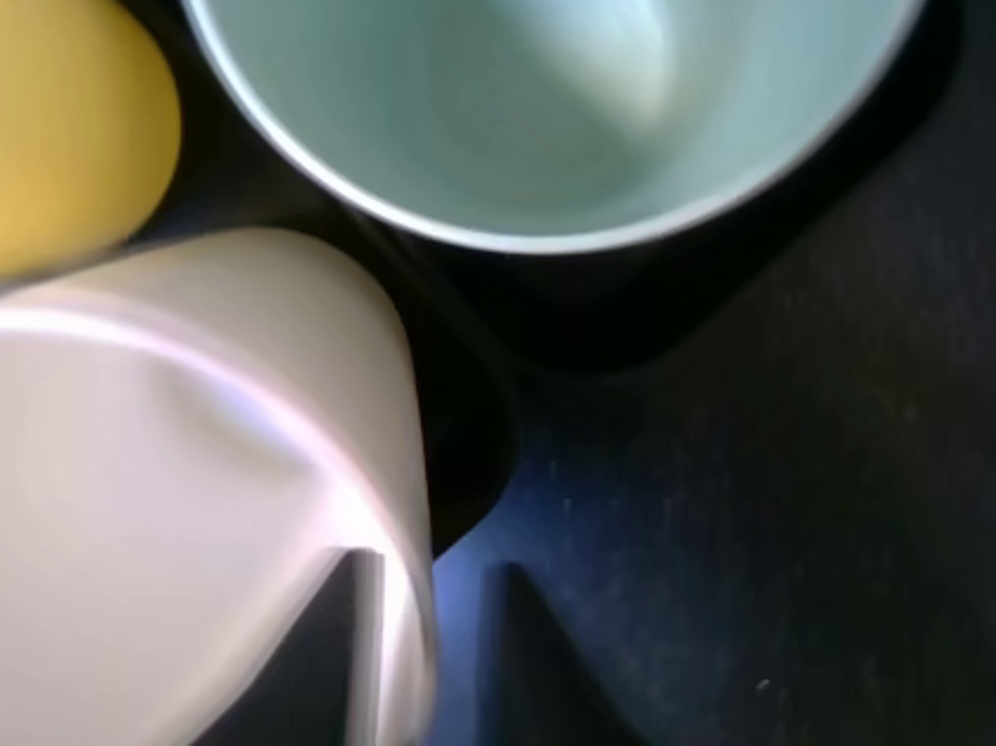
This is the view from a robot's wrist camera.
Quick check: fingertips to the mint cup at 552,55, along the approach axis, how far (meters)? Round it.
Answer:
0.10 meters.
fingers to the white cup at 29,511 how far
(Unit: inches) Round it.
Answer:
2 inches.
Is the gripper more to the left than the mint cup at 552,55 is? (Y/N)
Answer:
Y.
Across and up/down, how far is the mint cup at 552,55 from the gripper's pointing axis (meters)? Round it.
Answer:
0.02 meters right; 0.05 meters up.
